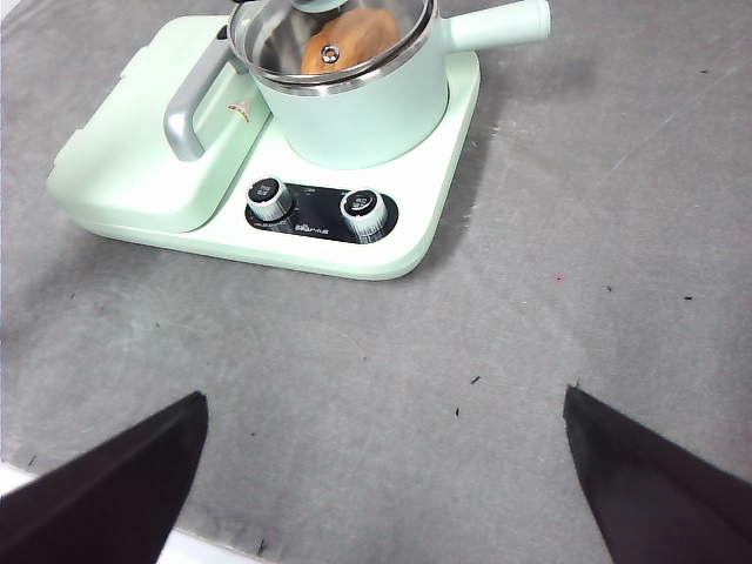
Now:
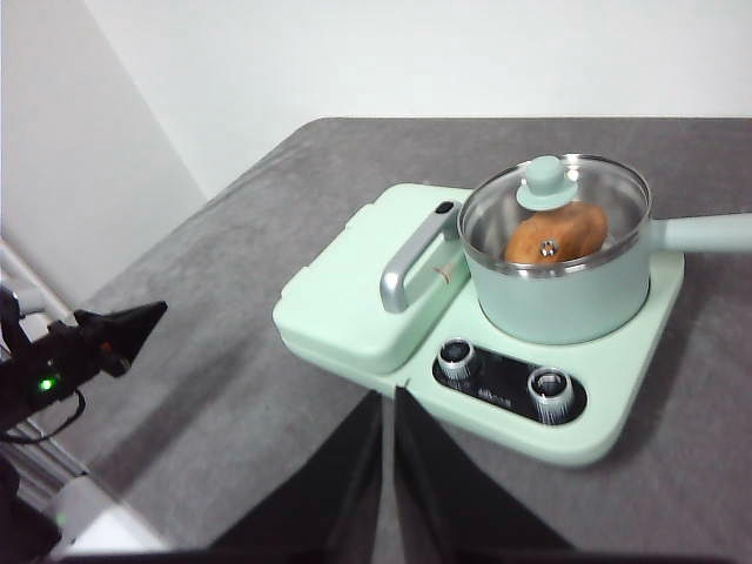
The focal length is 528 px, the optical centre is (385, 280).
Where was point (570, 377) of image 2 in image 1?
[380, 194]
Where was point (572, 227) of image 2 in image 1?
[364, 34]
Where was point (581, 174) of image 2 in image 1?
out of view
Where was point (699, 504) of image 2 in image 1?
[505, 287]
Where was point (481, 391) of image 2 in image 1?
[297, 227]
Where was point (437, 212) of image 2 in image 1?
[218, 38]
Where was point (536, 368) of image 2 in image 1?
[348, 192]
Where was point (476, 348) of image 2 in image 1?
[287, 184]
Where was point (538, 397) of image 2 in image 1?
[353, 219]
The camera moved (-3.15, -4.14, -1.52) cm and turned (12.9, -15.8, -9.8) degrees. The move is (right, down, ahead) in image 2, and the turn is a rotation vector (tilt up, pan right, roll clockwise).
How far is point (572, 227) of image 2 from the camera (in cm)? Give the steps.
Match in image 1: (364, 34)
Lens distortion: small
Corrected for the turn = (364, 34) rotated by (-12.9, 15.8, 9.8) degrees = (539, 173)
Parallax in y = 173 - 227 = -54 px
Pixels from centre = 173 - 280 = -107 px
Depth = (focal length × move down - pixels from centre × move ahead) / parallax = (528 × (-4.14) - (-107) × (-1.52)) / (-54) = (-2185.92 - 162.64) / (-54) = -2348.56 / (-54) = 43.5 cm
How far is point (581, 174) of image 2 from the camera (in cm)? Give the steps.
Match in image 1: out of view, so can't triangulate
Depth ≈ 46.8 cm
